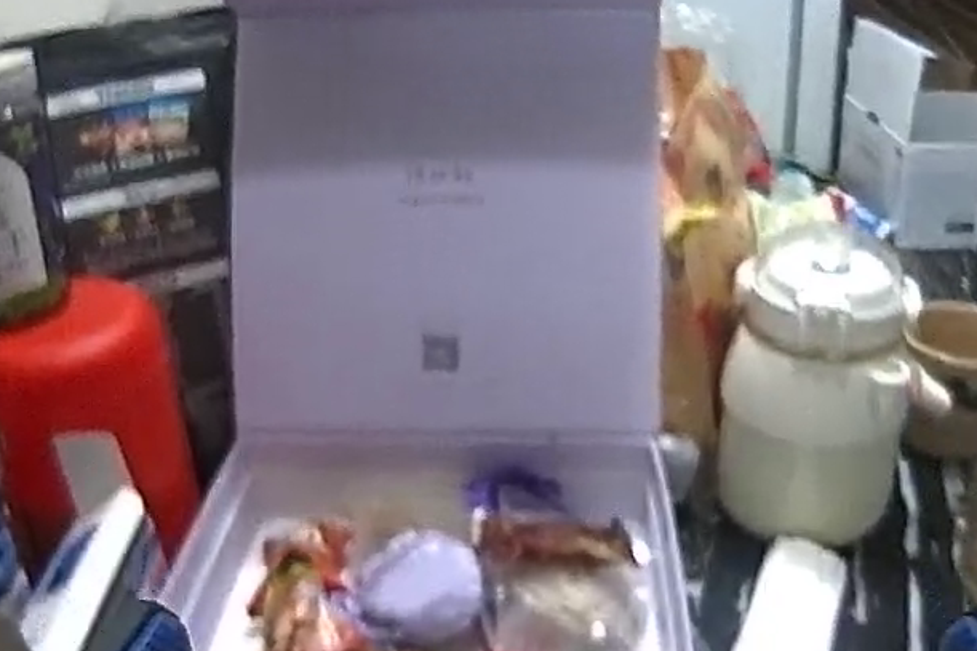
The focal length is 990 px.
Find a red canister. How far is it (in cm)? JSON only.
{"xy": [93, 365], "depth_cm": 39.3}
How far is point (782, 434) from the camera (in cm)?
46.8
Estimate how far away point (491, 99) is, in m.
0.489
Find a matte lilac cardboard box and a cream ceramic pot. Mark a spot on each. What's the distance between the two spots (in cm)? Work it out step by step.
Matte lilac cardboard box: at (440, 133), depth ≈ 48.9 cm
Cream ceramic pot: at (813, 386), depth ≈ 45.7 cm
Difference across the image ≈ 22.0 cm
Depth difference = 48.9 − 45.7 = 3.2 cm
Distance = √(difference across the image² + depth difference²) = √(22.0² + 3.2²) = 22.2 cm
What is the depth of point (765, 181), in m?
0.901
